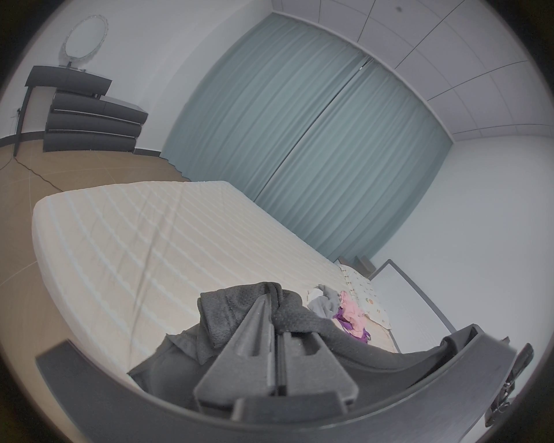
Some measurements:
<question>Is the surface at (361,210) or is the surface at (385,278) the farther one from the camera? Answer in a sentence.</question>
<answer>Comparing the surface at (385,278) and the surface at (361,210), the more distant object is the surface at (361,210).</answer>
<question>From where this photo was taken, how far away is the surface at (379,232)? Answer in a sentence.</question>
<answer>The picture puts the surface at (379,232) at a depth of 1.71 m.</answer>
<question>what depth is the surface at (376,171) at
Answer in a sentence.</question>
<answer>In this image, the depth of the surface at (376,171) is roughly 1.52 m.</answer>
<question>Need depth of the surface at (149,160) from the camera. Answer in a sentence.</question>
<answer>The distance from the camera to the surface at (149,160) is 1.52 m.</answer>
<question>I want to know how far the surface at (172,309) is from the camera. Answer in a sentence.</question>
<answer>The surface at (172,309) has a depth from the camera of 0.30 m.</answer>
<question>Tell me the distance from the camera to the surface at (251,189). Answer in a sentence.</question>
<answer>The surface at (251,189) is at a depth of 1.76 m.</answer>
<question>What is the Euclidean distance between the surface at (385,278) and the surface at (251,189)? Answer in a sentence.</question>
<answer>The estimated distance from the surface at (251,189) to the surface at (385,278) is 1.84 m.</answer>
